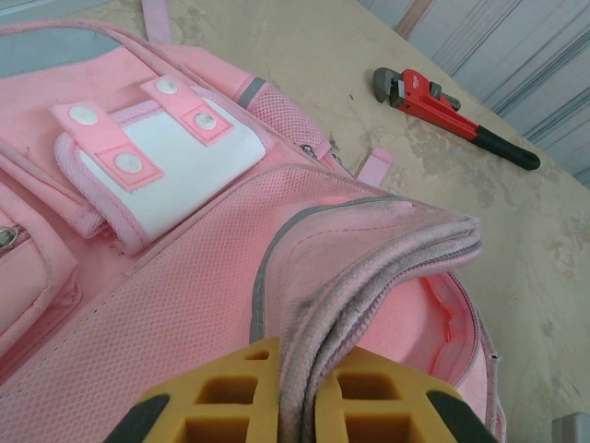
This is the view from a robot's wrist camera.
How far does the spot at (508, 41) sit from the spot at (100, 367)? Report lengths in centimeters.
About 68.4 centimeters.
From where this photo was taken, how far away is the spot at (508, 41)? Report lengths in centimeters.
About 56.2 centimeters.
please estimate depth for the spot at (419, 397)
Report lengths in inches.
About 2.4 inches.
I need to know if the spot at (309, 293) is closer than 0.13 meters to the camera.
Yep.
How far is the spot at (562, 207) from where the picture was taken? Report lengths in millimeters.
About 524 millimeters.
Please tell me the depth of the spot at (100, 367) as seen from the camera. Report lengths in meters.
About 0.140 meters.
